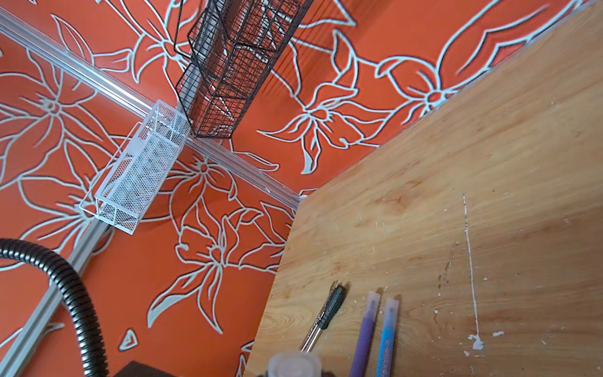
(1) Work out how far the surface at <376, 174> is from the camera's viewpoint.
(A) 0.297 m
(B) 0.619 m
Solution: B
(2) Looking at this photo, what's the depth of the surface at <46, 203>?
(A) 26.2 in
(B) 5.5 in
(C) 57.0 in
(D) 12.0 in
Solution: A
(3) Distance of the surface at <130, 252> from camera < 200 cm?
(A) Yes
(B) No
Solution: A
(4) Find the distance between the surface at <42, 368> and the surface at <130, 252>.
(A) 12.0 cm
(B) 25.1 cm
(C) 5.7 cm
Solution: B
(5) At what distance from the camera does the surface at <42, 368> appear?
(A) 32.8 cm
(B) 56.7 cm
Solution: B
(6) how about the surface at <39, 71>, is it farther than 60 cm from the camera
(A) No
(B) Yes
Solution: B
